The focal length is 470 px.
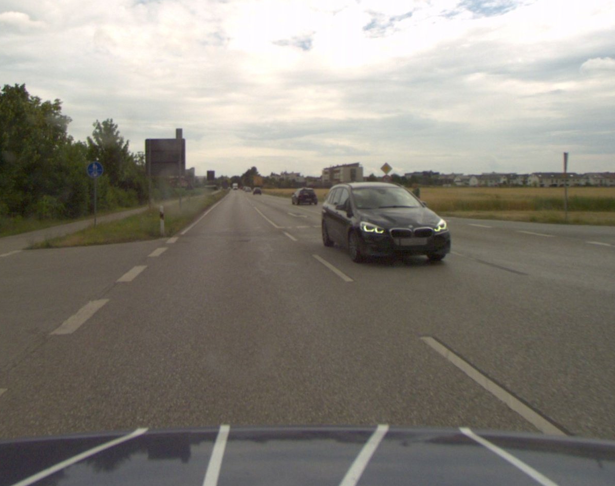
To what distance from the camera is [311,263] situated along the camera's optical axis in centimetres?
1037

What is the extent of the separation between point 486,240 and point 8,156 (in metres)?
18.3

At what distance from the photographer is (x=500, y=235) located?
1566 centimetres

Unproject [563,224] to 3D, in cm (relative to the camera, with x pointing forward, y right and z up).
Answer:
(2009, 951, 84)

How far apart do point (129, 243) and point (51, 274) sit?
194 inches

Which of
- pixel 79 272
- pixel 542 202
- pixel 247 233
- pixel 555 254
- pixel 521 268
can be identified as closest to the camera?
pixel 79 272

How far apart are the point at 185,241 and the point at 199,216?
488 inches

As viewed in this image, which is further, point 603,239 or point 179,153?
point 179,153

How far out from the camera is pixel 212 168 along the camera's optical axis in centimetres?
7158

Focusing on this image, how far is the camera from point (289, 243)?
1375 centimetres

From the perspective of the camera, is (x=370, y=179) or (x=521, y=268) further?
(x=370, y=179)

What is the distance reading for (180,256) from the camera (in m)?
11.4

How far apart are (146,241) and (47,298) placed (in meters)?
7.54

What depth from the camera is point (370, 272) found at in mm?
9463

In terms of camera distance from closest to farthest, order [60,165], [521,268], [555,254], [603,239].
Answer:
1. [521,268]
2. [555,254]
3. [603,239]
4. [60,165]

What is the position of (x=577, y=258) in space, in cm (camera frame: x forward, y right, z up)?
(1110, 546, -25)

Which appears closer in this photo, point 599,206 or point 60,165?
point 60,165

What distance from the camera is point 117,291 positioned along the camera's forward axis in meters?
7.49

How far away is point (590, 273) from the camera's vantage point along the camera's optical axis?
369 inches

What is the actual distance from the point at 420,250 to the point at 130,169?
3994 cm

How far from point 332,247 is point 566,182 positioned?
42.0 ft

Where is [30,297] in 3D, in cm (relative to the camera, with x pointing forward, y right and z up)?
(700, -451, -91)

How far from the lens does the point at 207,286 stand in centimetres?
796
